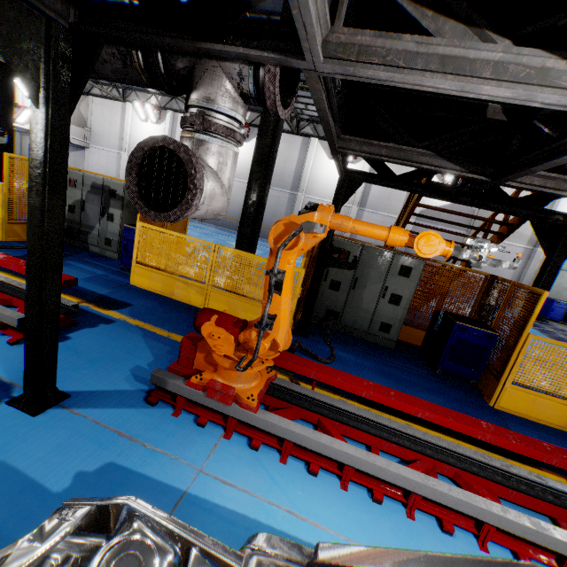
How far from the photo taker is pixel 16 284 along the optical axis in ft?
14.8

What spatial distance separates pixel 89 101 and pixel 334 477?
32.7m

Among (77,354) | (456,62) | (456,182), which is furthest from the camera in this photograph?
(456,182)

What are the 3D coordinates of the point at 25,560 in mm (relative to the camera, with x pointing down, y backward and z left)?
(1055, -1080, 984)

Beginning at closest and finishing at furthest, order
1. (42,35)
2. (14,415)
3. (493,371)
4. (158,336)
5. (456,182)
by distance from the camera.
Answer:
1. (42,35)
2. (14,415)
3. (158,336)
4. (456,182)
5. (493,371)

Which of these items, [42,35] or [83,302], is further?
[83,302]

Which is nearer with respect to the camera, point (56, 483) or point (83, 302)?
point (56, 483)

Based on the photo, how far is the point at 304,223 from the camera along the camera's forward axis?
2420mm

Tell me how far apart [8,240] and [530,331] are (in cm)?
1957

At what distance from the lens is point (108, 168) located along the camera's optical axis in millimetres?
25156

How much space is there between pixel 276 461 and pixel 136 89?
2938 cm

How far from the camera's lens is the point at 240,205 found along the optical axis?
22688 millimetres

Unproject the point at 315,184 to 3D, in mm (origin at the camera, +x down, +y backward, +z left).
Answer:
(-7301, -20953, -2390)

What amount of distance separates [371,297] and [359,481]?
4355mm

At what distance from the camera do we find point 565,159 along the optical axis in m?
2.26

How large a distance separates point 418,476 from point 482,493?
3.01 feet

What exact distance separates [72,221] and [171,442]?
8.38m

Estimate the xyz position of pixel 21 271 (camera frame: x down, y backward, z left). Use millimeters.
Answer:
(-198, -4688, 4329)

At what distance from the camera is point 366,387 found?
361 centimetres

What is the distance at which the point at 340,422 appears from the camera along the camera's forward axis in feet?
11.3

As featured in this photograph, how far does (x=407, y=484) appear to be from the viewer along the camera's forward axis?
2.68 metres

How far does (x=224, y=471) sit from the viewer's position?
2.70 meters
